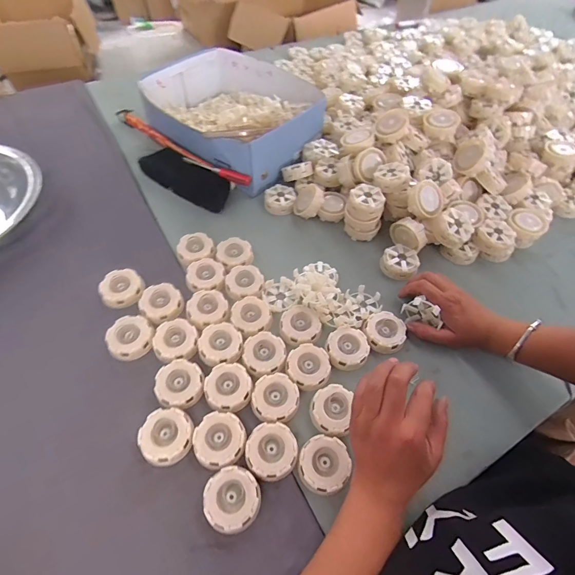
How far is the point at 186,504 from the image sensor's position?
1.321ft

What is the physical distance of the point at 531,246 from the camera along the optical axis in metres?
0.626

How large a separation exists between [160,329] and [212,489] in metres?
0.219

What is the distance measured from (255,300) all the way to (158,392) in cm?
18.5

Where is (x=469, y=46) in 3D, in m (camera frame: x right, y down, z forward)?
(0.508, -0.672, 0.974)

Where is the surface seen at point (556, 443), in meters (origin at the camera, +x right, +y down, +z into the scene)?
(0.543, 0.315, 0.706)

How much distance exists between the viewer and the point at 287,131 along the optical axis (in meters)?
0.671

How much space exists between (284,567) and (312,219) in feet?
1.698

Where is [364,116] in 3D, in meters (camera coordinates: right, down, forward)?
(0.172, -0.381, 0.778)

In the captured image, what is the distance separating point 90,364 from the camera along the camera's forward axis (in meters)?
0.575

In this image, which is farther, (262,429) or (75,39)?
(75,39)

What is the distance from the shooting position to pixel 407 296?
0.546m

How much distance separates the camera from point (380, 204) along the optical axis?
0.591m

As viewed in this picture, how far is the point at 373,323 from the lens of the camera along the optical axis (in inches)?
20.71

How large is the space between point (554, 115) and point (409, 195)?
46.8 cm

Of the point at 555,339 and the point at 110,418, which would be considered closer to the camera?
the point at 555,339

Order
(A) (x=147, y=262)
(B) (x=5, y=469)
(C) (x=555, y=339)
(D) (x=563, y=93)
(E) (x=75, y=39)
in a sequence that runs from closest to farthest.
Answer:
(C) (x=555, y=339), (B) (x=5, y=469), (A) (x=147, y=262), (D) (x=563, y=93), (E) (x=75, y=39)

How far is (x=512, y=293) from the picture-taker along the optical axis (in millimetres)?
604

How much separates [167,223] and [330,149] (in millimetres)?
359

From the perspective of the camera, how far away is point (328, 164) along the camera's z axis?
69.4 cm

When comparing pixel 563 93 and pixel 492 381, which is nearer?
pixel 492 381

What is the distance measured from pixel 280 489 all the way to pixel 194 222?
476mm

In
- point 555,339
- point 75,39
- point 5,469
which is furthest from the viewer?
point 75,39
